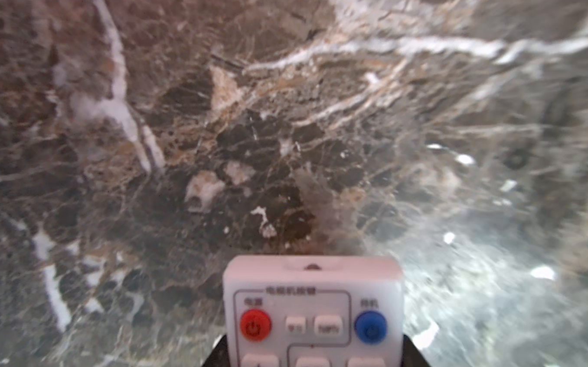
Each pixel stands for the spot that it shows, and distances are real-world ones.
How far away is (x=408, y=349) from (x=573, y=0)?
12.8 centimetres

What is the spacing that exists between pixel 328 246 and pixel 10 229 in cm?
12.4

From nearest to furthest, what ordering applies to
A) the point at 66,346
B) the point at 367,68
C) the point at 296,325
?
the point at 296,325, the point at 367,68, the point at 66,346

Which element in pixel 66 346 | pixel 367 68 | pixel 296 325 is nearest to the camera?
pixel 296 325

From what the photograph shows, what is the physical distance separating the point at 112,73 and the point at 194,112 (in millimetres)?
32

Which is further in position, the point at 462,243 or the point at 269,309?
the point at 462,243

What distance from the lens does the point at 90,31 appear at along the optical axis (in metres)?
0.111

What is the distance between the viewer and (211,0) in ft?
0.350

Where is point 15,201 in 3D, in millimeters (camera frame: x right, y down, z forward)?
(-107, 6, 120)

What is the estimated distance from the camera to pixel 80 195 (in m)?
0.118

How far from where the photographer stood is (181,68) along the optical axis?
0.110 m

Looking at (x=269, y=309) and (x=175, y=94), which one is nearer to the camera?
(x=269, y=309)

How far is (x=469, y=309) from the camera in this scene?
11.3cm

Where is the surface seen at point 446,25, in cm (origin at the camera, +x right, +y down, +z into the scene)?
(5.6, -5.4, 10.2)

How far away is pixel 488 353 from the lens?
115 millimetres

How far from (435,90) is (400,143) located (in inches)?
0.87

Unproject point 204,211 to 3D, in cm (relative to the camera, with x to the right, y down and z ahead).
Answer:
(-3.4, 1.0, 11.6)

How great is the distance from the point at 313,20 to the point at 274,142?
4.3 cm

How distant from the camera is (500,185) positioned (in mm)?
107

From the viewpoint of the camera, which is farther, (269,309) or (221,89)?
(221,89)

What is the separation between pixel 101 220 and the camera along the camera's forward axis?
0.390ft

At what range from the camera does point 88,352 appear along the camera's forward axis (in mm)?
126

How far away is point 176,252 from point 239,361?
0.052 meters
